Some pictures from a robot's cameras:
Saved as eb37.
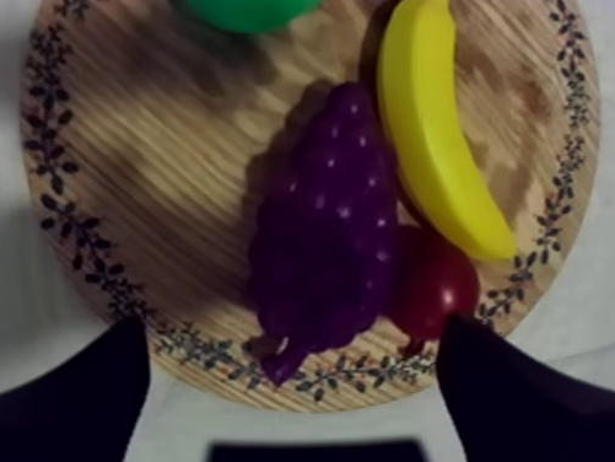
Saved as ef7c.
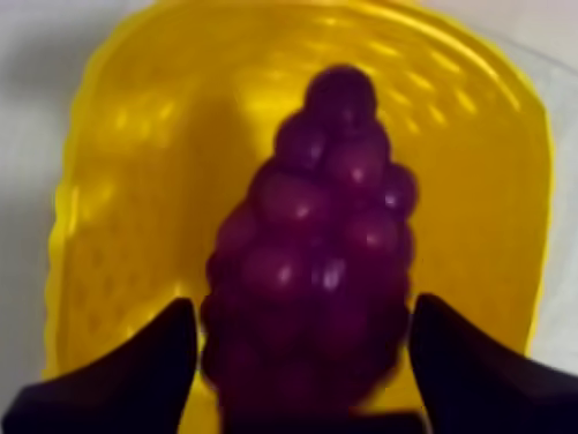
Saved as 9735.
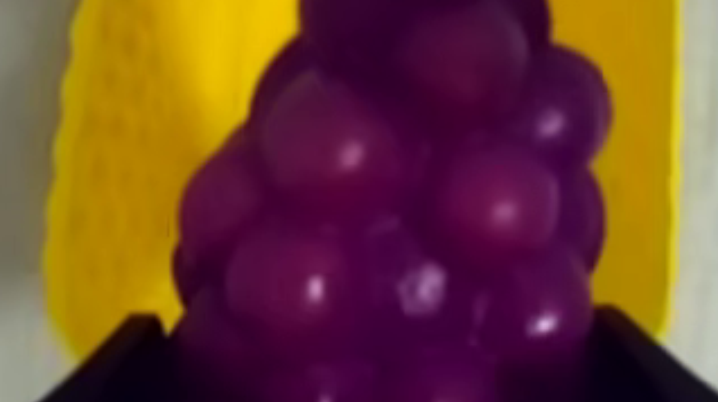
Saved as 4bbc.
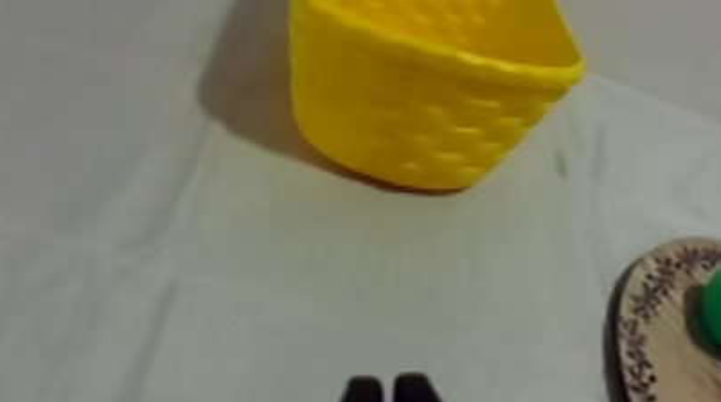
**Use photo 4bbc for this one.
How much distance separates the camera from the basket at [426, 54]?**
14.8 in.

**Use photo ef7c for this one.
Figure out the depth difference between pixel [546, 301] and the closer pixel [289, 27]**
3.6 in.

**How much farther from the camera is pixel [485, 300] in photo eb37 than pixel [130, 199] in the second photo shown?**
2.6 in.

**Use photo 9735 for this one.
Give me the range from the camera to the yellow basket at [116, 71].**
10.8 in.

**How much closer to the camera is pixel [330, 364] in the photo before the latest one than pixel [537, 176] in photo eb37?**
5.9 in.

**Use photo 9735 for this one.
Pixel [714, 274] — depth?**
14.9 in.

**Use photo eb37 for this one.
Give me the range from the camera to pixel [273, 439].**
10.4 in.

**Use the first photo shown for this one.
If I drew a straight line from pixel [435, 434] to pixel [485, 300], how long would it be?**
4.0 in.

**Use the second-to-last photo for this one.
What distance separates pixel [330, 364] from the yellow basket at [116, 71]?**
7.5 in.

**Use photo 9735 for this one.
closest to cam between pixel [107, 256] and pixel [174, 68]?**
Pixel [107, 256].

